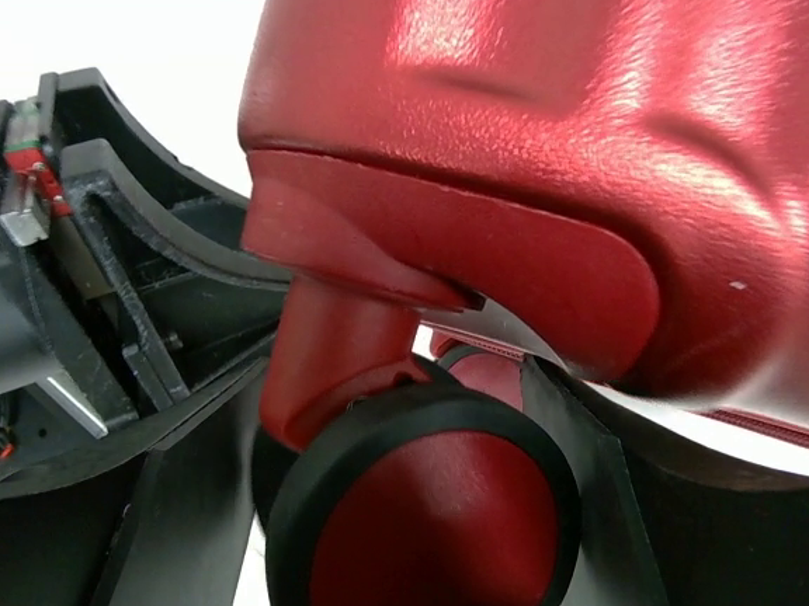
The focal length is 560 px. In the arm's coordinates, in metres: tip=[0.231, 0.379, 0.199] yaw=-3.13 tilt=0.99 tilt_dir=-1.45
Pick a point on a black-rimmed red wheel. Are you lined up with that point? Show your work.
Black-rimmed red wheel: pixel (430, 511)
Where the gripper would land, going straight down: (399, 366)
Error right in the image ≈ 0.017 m
Error up in the image ≈ -0.022 m
Image right, in the arm's axes = (cos(yaw), sin(yaw)) = (cos(-3.13), sin(-3.13)) = (-1.000, -0.012)
Image up, in the arm's axes = (-sin(yaw), cos(yaw)) = (0.012, -1.000)
Move = error right × image right + error up × image up = 0.017 × (-1.000, -0.012) + (-0.022) × (0.012, -1.000) = (-0.017, 0.022) m
Target = tip + move = (0.231, 0.379) + (-0.017, 0.022) = (0.214, 0.401) m
Distance to move = √((-0.017)² + 0.022²) = 0.028 m
Lined up (within 0.02 m)? 0.028 ≥ 0.02, so no
